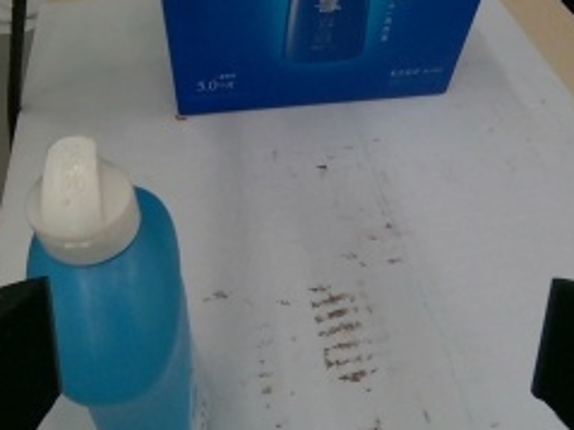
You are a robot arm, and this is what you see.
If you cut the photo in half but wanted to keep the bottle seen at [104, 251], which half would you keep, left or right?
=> left
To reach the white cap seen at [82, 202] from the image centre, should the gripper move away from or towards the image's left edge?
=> towards
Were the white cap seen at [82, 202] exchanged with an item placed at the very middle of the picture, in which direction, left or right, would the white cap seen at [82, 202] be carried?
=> right
